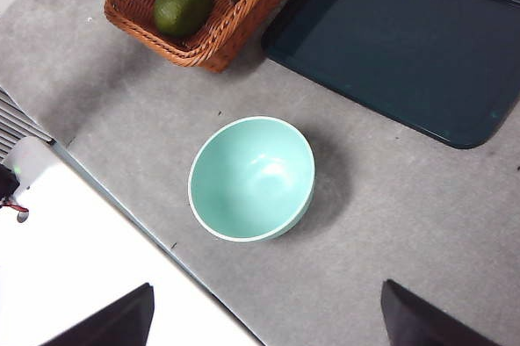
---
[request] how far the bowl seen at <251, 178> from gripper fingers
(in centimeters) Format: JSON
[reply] {"estimate_cm": 28.5}
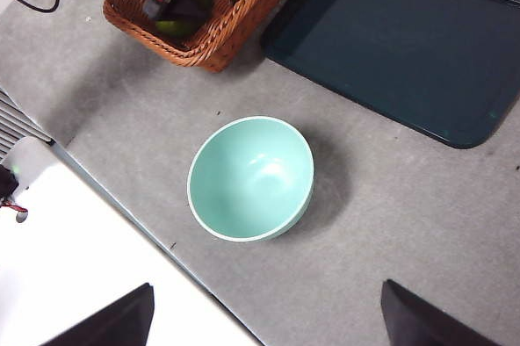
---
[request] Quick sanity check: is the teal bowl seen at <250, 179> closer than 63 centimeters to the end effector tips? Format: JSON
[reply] {"estimate": true}
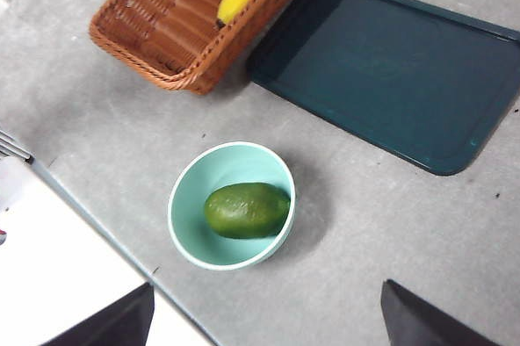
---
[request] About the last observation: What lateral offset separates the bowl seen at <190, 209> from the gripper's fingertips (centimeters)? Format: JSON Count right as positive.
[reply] {"right_cm": -7.5}
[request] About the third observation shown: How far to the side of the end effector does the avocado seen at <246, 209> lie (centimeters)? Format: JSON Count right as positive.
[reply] {"right_cm": -1.9}
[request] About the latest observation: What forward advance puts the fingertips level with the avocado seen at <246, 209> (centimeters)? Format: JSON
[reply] {"estimate_cm": 21.6}
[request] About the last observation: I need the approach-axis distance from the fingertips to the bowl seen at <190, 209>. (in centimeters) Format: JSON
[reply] {"estimate_cm": 24.6}
